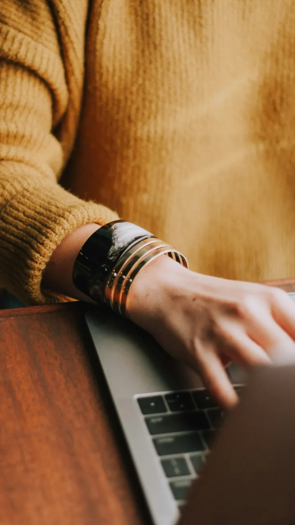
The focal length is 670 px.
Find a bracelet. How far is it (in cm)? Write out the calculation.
Pixel: (117, 262)
Opposite edges: (78, 288), (156, 237)
Size in pixels = sqrt((156 - 78)^2 + (288 - 237)^2) = 93 px
Actual size: about 7.2 cm
Distance = focal length * actual size / size in pixels = 670 * 7.2 / 93 = 51.9 cm
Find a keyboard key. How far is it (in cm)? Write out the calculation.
Pixel: (177, 423)
Opposite edges: (146, 425), (207, 420)
Size in pixels = sqrt((207 - 146)^2 + (425 - 420)^2) = 61 px
Actual size: about 3.9 cm
Distance = focal length * actual size / size in pixels = 670 * 3.9 / 61 = 42.8 cm
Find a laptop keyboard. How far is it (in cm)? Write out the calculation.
Pixel: (181, 433)
Opposite edges: (179, 505), (184, 391)
Size in pixels = sqrt((184 - 179)^2 + (505 - 391)^2) = 114 px
Actual size: about 7.1 cm
Distance = focal length * actual size / size in pixels = 670 * 7.1 / 114 = 41.7 cm
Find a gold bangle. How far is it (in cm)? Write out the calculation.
Pixel: (131, 269)
Opposite edges: (113, 309), (162, 242)
Size in pixels = sqrt((162 - 113)^2 + (309 - 242)^2) = 83 px
Actual size: about 6.3 cm
Distance = focal length * actual size / size in pixels = 670 * 6.3 / 83 = 50.9 cm
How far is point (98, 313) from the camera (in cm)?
51.5
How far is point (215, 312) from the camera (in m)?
0.480
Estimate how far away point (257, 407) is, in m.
0.327
